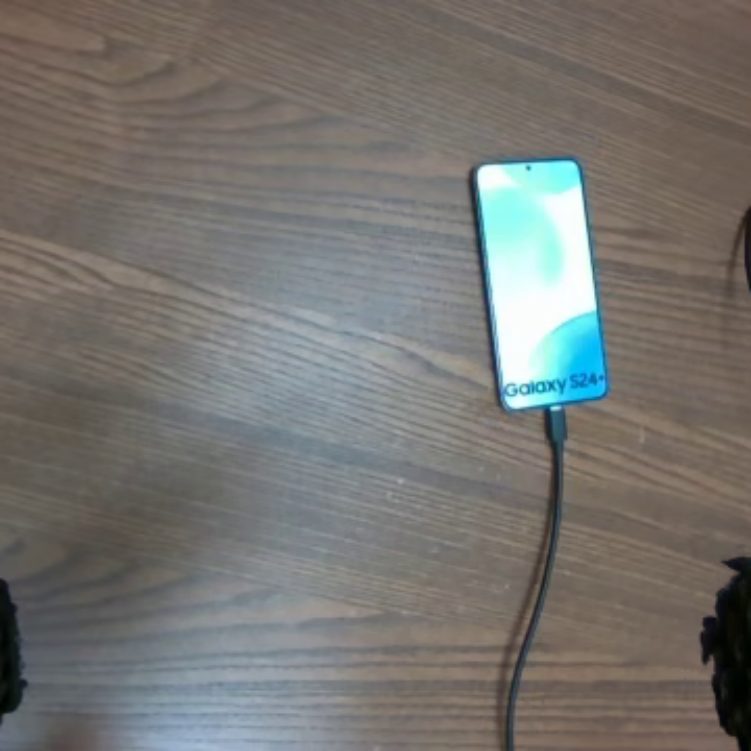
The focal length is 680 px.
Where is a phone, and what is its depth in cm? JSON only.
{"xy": [533, 188], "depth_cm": 42.9}
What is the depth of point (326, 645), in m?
0.404
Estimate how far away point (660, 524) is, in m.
0.455
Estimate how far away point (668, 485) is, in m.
0.457
